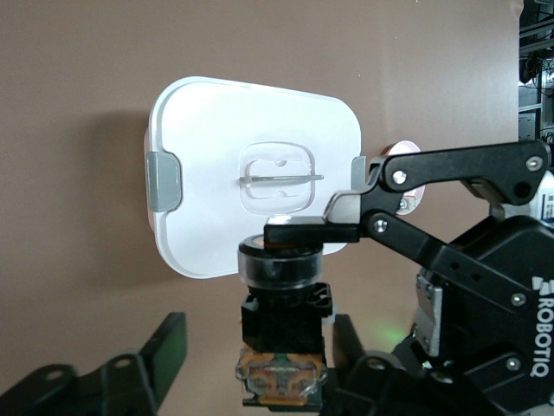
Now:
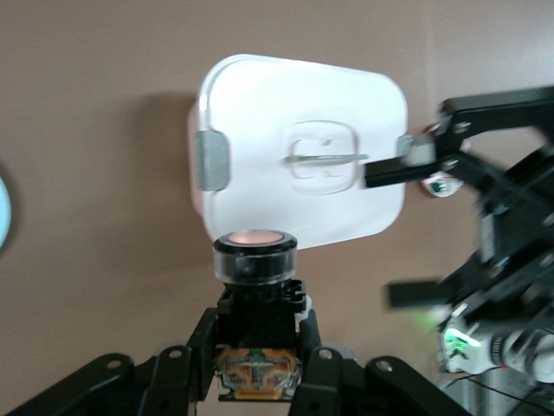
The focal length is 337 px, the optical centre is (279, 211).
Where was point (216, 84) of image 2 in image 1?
[168, 106]
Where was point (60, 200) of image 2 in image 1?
[0, 221]
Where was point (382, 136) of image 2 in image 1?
[338, 157]
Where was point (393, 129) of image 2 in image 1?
[349, 151]
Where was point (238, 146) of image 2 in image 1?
[191, 167]
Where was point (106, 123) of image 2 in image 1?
[55, 141]
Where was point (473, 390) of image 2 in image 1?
hidden
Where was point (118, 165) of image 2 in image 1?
[67, 184]
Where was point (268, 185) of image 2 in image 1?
[222, 205]
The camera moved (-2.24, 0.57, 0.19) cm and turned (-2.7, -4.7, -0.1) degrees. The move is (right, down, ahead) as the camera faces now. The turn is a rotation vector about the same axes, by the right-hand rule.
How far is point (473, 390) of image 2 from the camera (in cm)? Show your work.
Same point in image 1: hidden, so can't triangulate
Depth ≈ 103.3 cm
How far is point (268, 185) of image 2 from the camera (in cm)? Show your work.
Same point in image 1: (222, 205)
Lens distortion: small
Without the rotation = (222, 205) rotated by (2.7, 4.7, 0.1) degrees = (250, 189)
Parallax in x = 250 - 268 = -18 px
Pixels from centre = 250 - 279 = -29 px
Depth = (focal length · move right - pixels from centre · move ahead) / parallax = (337 · (-2.24) - (-29) · 0.19) / (-18) = (-754.88 - (-5.51)) / (-18) = -749.37 / (-18) = 41.6 cm
